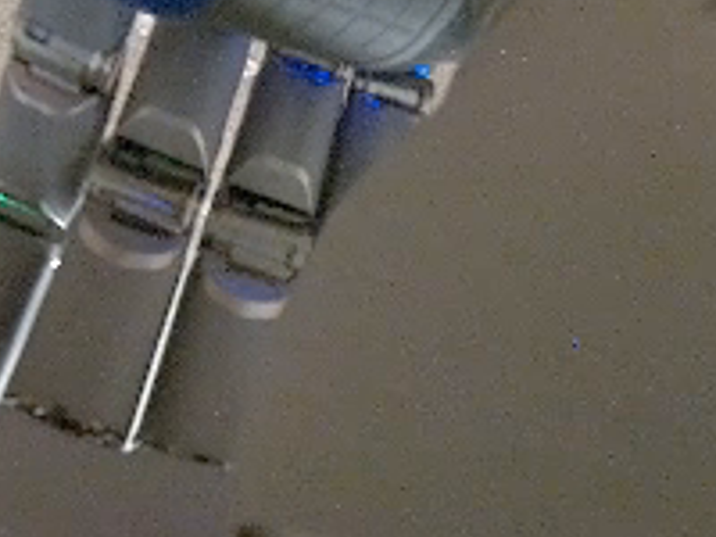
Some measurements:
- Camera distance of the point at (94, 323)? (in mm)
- 103 millimeters
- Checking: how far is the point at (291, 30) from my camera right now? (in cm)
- 9.6 centimeters
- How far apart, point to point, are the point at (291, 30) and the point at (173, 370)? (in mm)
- 45 millimeters
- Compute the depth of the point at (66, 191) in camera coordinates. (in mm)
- 107 millimeters
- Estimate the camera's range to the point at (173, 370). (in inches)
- 4.2 inches
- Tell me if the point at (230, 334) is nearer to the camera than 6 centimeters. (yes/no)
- no
